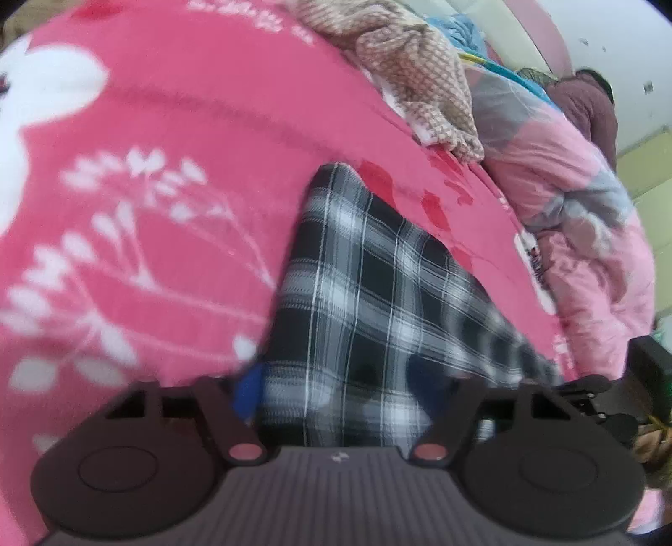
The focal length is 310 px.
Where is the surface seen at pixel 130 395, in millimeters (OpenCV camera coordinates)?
(-61, 32, 74)

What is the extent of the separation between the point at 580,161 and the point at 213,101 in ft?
1.96

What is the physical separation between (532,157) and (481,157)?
0.456 feet

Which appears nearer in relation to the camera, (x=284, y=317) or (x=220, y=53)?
(x=284, y=317)

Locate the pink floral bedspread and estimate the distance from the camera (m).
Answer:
(160, 139), 0.137 m

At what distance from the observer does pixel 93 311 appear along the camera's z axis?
0.09m

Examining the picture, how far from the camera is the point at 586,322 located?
46.5 centimetres

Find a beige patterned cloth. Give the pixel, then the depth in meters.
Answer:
[412, 72], 0.354 meters

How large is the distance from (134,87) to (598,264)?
2.436 ft

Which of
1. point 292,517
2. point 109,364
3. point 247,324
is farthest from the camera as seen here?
point 247,324

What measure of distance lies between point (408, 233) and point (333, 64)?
0.880 feet

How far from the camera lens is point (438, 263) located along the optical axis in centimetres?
25.1

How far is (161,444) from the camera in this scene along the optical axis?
0.184 ft

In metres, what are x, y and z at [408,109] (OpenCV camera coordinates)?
(0.099, -0.254, 0.391)

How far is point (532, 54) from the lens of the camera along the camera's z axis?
0.81 metres

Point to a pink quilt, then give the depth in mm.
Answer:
(567,202), 480 mm

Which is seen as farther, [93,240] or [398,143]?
[398,143]

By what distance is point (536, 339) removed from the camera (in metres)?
0.41

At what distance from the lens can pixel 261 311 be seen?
0.14m

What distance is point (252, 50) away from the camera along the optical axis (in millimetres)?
230
